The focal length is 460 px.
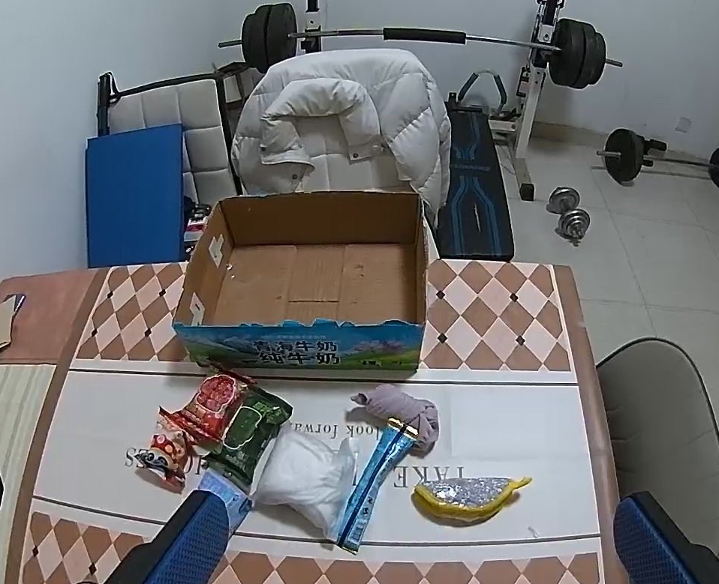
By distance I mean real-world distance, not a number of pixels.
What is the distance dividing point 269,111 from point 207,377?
31.63 inches

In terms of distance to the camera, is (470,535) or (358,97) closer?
(470,535)

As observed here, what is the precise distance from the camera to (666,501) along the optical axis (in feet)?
1.454

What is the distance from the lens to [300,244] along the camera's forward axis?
0.812 m

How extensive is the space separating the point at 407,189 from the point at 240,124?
20.81 inches

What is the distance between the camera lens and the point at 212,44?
1917mm

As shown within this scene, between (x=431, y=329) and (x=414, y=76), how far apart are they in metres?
0.802

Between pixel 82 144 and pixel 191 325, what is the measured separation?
0.944m

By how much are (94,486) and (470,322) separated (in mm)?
631

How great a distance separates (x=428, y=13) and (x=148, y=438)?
6.964ft

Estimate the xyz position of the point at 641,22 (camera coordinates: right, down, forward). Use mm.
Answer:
(1325, -1437, 1727)

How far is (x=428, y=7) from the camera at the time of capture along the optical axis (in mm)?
1901

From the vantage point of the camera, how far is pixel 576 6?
5.758 ft

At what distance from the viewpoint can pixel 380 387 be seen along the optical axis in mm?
604

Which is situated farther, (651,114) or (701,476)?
(651,114)

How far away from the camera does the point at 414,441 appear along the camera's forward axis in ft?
1.861

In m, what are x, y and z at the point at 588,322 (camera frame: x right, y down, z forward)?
(0.833, 0.096, 1.553)

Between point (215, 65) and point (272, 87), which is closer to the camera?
point (272, 87)

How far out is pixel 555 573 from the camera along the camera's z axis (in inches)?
17.93

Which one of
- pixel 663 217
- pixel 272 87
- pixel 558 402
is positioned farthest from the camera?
pixel 663 217

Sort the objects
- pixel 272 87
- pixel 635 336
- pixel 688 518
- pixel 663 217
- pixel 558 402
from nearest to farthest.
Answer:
pixel 688 518 < pixel 558 402 < pixel 272 87 < pixel 635 336 < pixel 663 217

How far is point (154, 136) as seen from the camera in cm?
119.8

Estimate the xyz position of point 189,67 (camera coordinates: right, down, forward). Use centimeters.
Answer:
(-75.0, -98.6, 174.2)
